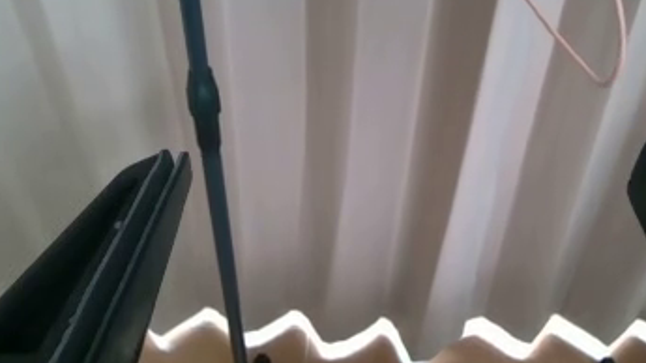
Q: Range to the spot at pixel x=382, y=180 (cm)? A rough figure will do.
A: roughly 107 cm
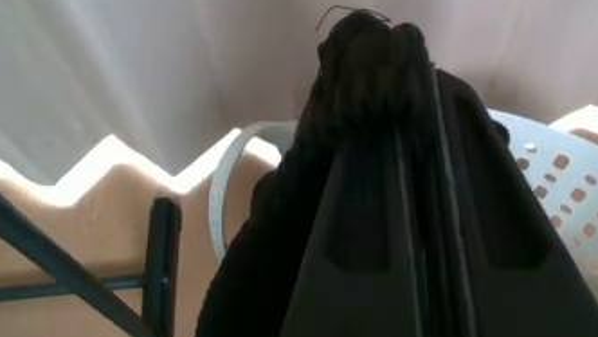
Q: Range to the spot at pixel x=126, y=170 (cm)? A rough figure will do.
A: roughly 96 cm
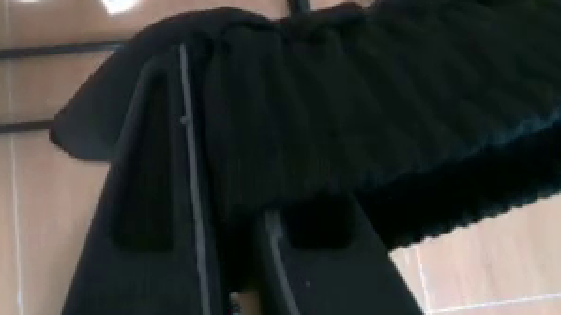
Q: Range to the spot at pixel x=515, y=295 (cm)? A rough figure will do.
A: roughly 148 cm
